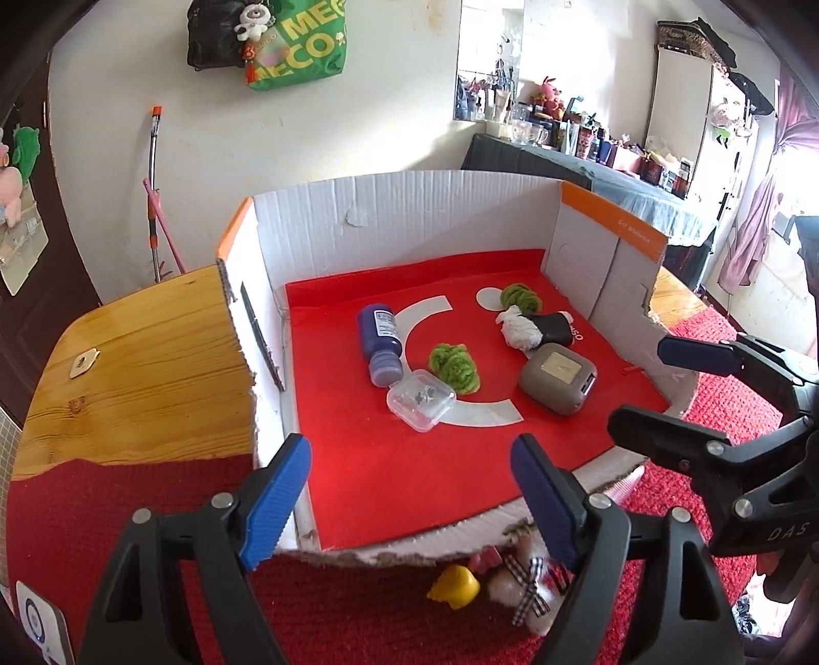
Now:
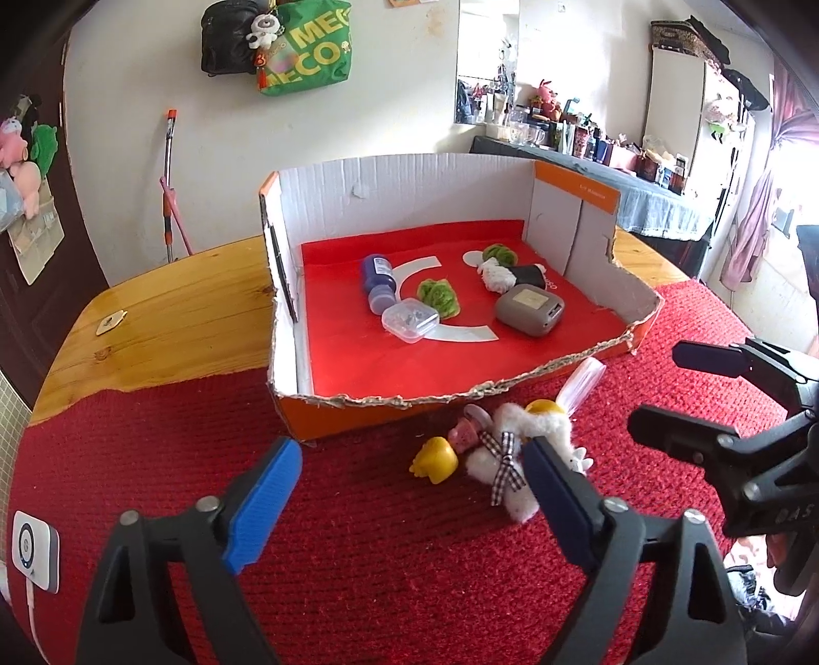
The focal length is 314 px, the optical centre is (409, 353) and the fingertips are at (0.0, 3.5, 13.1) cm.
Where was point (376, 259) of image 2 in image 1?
[378, 312]
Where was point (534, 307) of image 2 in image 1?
[566, 381]
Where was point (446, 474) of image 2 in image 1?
[467, 600]
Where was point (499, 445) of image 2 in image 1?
[526, 572]
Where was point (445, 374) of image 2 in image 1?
[466, 475]
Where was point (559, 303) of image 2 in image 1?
[592, 371]
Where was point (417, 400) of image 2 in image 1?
[440, 555]
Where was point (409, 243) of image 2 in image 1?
[416, 279]
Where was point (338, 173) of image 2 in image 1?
[328, 197]
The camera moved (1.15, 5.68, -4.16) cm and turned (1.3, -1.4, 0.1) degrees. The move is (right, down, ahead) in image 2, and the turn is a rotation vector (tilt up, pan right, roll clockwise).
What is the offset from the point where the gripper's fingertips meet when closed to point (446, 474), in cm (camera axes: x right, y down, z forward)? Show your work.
Same point in image 1: (467, 600)
Lens distortion: too large to triangulate
Estimated depth ≈ 14.7 cm
Right of the camera ≈ 1.8 cm
Down from the camera ≈ 6.1 cm
From the fingertips = (right, down, depth) - fingertips = (1.8, 6.1, 14.7) - (0.0, 3.5, 13.1) = (1.8, 2.6, 1.6) cm
Would the fingertips close on that exact spot? no
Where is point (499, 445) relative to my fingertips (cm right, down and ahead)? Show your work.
Same point in image 1: (526, 572)
Lens distortion: too large to triangulate
Estimated depth ≈ 14.8 cm
Right of the camera ≈ 4.5 cm
Down from the camera ≈ 4.6 cm
From the fingertips = (right, down, depth) - fingertips = (4.5, 4.6, 14.8) - (0.0, 3.5, 13.1) = (4.5, 1.1, 1.7) cm
Would the fingertips close on that exact spot? maybe
